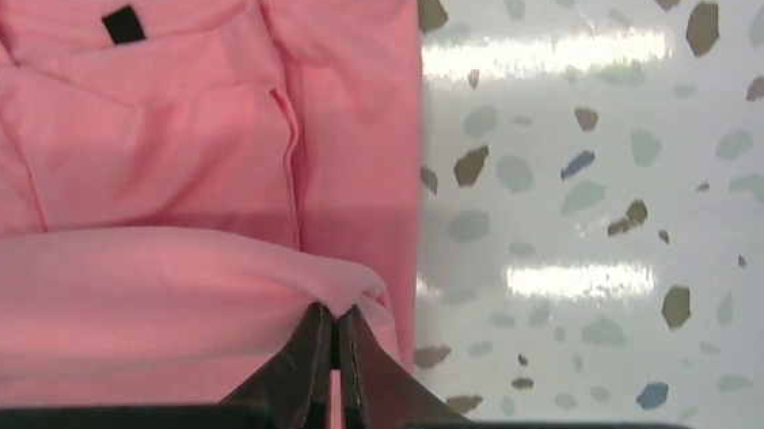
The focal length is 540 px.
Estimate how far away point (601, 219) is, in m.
0.238
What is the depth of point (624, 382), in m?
0.254
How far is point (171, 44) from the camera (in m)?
0.246
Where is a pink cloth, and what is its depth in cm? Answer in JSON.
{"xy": [258, 120], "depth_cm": 24.6}
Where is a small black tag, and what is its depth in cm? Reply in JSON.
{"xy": [122, 25], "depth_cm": 25.0}
